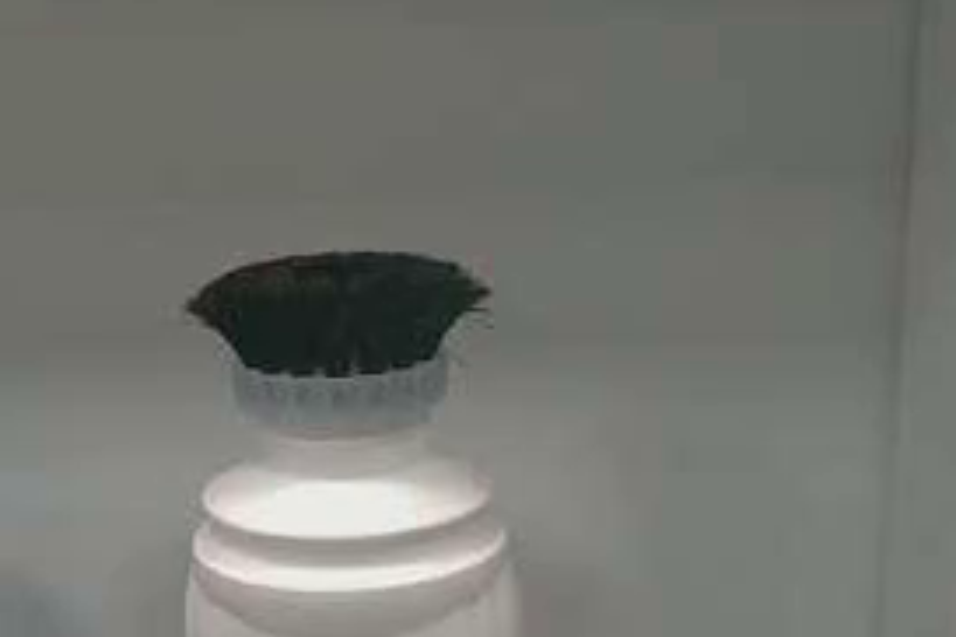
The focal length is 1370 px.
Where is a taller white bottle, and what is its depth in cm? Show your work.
Pixel: (351, 600)
Endpoints: (190, 596), (506, 559)
Apparent span = sqrt((506 - 190)^2 + (596 - 559)^2) = 318 px
Actual span: about 4.0 cm
Depth = focal length * actual span / apparent span = 1370 * 4.0 / 318 = 17.2 cm
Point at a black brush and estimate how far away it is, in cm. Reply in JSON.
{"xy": [313, 313], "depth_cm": 15.8}
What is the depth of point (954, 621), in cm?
20.2
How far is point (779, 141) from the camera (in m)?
0.225
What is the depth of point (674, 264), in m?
0.231
